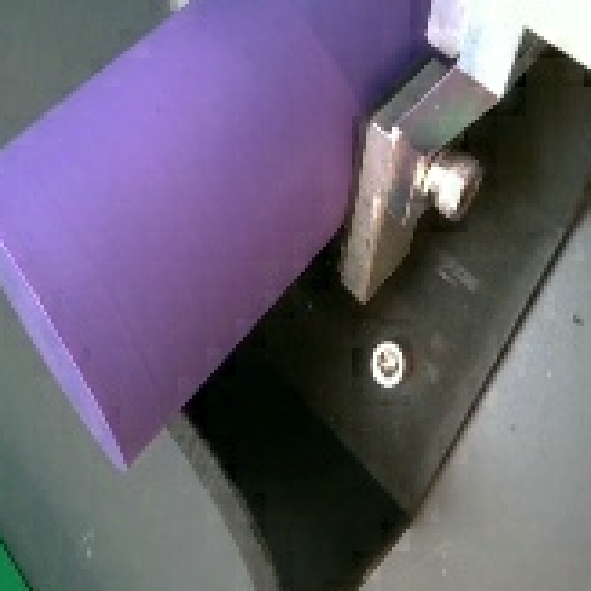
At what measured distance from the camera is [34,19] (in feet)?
0.816

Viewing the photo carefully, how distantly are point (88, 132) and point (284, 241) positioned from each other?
43mm

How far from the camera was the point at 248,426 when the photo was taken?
151mm

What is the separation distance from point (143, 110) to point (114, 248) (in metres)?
0.023

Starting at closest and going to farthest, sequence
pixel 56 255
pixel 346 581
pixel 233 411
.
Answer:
pixel 56 255 → pixel 346 581 → pixel 233 411

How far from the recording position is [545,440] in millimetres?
153

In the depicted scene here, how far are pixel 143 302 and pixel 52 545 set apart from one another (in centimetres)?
18.6

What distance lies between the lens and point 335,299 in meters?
0.173

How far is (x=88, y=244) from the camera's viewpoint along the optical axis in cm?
9.8

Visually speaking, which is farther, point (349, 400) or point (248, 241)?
point (349, 400)

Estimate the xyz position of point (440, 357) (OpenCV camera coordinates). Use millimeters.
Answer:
(39, 13, 158)

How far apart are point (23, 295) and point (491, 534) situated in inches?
5.05

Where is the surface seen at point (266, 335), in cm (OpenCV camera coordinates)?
(-1.0, 1.0, 18.4)

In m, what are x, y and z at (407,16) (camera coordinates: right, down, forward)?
(0.026, -0.049, 0.135)

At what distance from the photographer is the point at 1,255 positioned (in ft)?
0.335

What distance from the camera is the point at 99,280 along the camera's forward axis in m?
0.098

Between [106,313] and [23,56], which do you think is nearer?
[106,313]

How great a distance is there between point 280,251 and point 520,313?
6.7 centimetres

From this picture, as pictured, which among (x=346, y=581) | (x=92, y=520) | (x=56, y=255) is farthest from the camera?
(x=92, y=520)

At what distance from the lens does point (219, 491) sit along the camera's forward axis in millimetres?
129

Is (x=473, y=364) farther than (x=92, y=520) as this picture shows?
No

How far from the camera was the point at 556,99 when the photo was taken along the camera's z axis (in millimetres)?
144

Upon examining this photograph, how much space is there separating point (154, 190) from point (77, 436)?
162 millimetres
